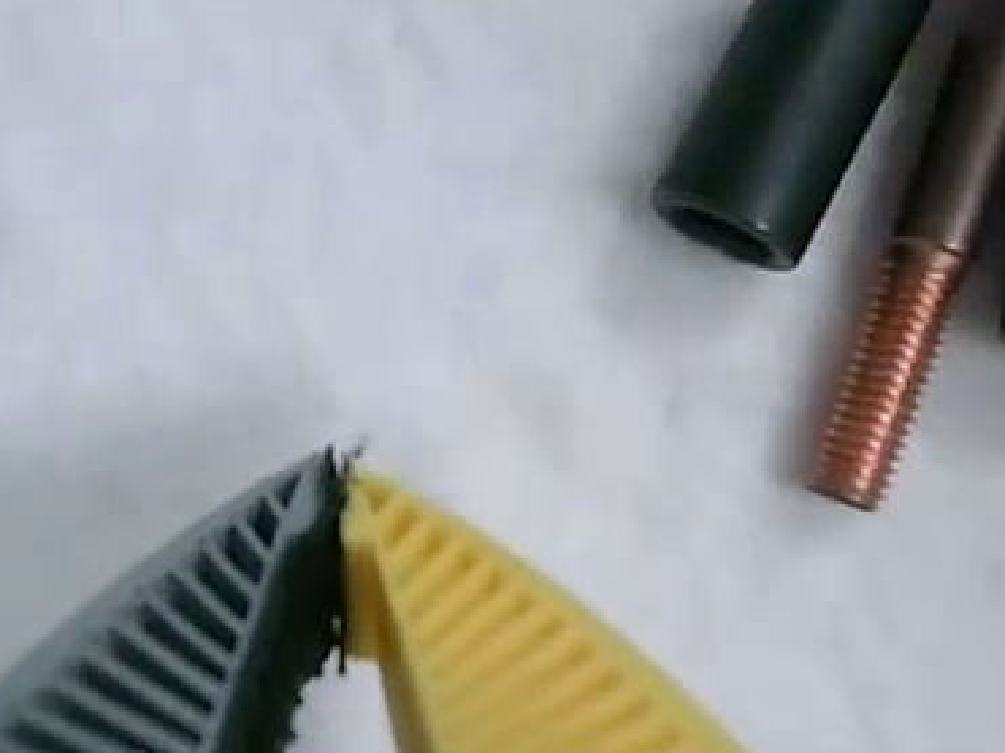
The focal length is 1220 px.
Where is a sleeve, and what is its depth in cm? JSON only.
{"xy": [795, 93], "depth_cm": 13.3}
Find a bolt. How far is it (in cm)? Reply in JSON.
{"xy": [965, 166], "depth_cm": 13.5}
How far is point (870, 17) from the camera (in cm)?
13.3
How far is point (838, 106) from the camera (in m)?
0.133
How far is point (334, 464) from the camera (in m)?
0.131
